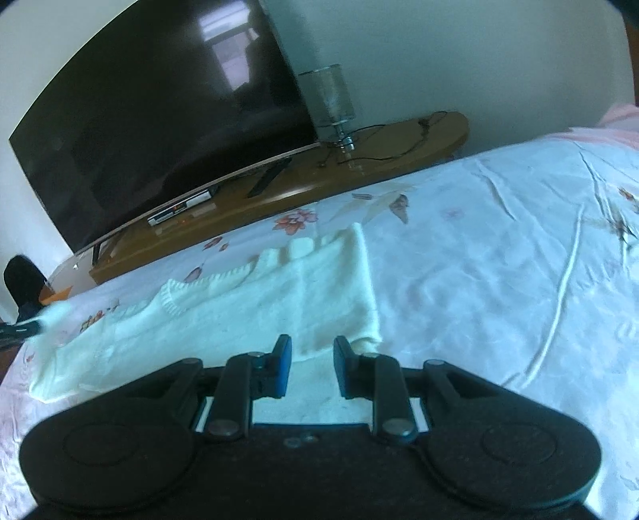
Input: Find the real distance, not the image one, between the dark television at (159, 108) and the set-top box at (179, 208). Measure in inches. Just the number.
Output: 14.5
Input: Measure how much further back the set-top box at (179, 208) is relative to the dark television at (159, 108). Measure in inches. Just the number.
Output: 9.5
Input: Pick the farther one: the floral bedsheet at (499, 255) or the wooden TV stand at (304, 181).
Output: wooden TV stand
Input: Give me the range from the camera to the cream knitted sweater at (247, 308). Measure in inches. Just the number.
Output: 12.1
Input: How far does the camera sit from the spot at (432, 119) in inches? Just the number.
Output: 35.1
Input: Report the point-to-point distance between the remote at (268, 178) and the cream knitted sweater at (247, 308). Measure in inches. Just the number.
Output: 26.2
